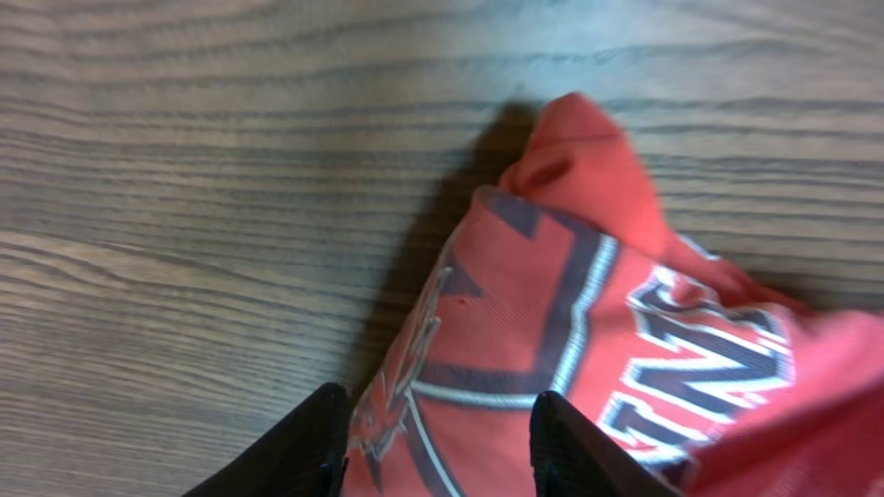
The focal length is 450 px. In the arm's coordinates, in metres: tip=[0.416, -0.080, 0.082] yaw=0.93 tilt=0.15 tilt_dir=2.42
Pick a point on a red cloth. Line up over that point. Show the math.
Red cloth: pixel (578, 304)
Spot straight below the gripper: (438, 335)
Offset right in the image: about 0.038 m
Offset up in the image: about 0.009 m
Image right, in the arm's axes = (cos(yaw), sin(yaw)) = (cos(0.93), sin(0.93)) = (0.598, 0.802)
Image up, in the arm's axes = (-sin(yaw), cos(yaw)) = (-0.802, 0.598)
Move = offset right * image right + offset up * image up = 0.038 * (0.598, 0.802) + 0.009 * (-0.802, 0.598) = (0.016, 0.036) m
Goal = tip + move = (0.416, -0.080) + (0.016, 0.036) = (0.432, -0.044) m
Length of the move = sqrt(0.016^2 + 0.036^2) = 0.039 m
Already lined up (within 0.02 m)? 0.039 >= 0.02, so no
